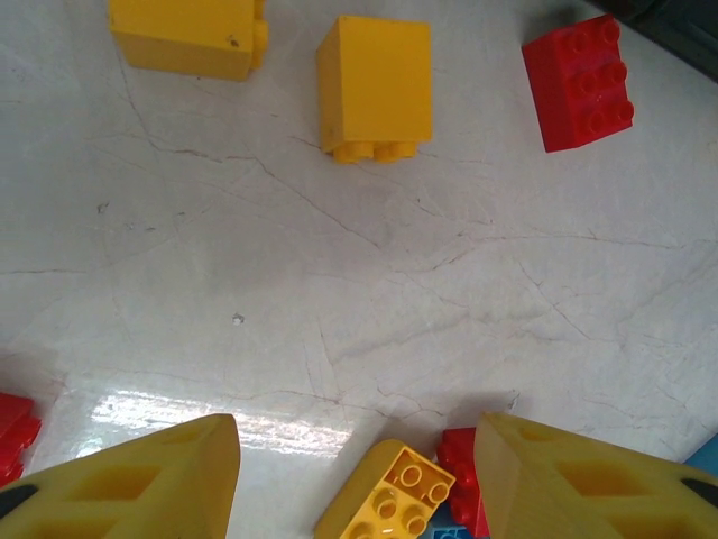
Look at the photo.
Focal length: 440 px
If I'm looking through this camera, how far away is the surface at (539, 135) (millimetres)? 199
If I'm looking through this camera, how far away is the studded yellow brick located at (387, 504) (millimetres)? 176
If I'm looking through this camera, how far away is the red brick located at (578, 79) (millimetres)? 176
If I'm looking through this camera, how far away is the surface at (574, 170) (millimetres)? 207
If I'm looking through this camera, how far away is the bench located at (338, 292) (millimetres)? 179
If I'm looking through this camera, how far away is the surface at (333, 399) (millimetres)? 184
